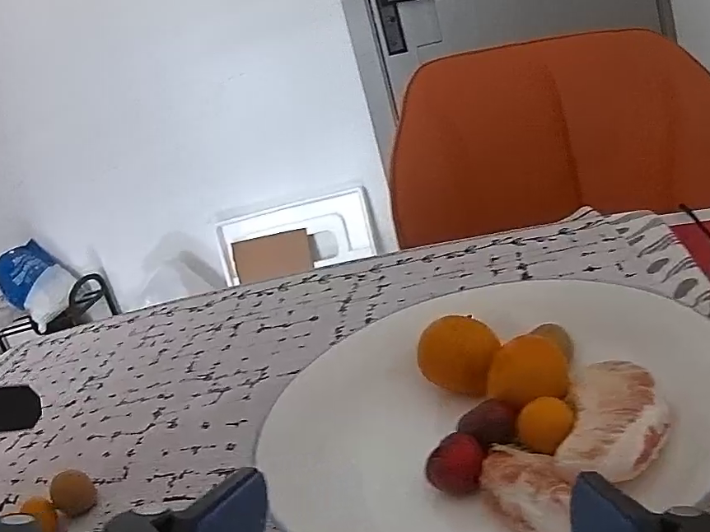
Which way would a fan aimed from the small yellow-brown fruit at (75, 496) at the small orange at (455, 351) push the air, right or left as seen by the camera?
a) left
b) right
b) right
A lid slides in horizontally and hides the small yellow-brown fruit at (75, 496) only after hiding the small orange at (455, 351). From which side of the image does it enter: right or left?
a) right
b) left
a) right
